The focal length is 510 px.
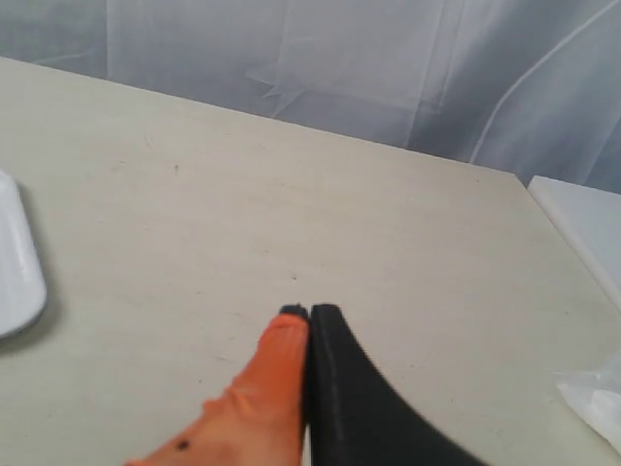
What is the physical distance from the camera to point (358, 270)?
453 millimetres

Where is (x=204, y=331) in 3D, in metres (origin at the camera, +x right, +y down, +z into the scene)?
(-0.072, 0.067, 0.356)

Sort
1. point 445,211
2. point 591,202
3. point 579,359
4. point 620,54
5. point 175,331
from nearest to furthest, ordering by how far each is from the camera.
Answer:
point 175,331, point 579,359, point 445,211, point 591,202, point 620,54

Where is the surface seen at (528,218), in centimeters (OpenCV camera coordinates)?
(26.0, -1.7, 61.6)

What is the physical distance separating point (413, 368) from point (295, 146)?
334 mm

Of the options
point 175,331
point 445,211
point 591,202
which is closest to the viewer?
point 175,331

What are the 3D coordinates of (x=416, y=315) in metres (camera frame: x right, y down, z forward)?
(0.087, 0.067, 0.424)

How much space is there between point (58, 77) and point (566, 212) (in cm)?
63.9

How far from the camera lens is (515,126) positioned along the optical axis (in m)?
0.808

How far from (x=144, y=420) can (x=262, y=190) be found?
0.902 feet

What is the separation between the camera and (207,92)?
786 millimetres

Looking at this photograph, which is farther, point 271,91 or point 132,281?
point 271,91

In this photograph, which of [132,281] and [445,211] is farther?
[445,211]

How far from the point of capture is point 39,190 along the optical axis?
17.16 inches

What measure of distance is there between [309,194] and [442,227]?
0.146 m

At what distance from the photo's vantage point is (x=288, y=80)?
0.767m

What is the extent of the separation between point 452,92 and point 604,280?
362 millimetres

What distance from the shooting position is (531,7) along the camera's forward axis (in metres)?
0.692

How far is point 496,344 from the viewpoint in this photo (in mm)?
419

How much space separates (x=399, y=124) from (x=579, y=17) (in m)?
0.283

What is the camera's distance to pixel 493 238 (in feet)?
1.826

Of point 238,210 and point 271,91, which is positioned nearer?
point 238,210

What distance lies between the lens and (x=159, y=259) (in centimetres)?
40.2
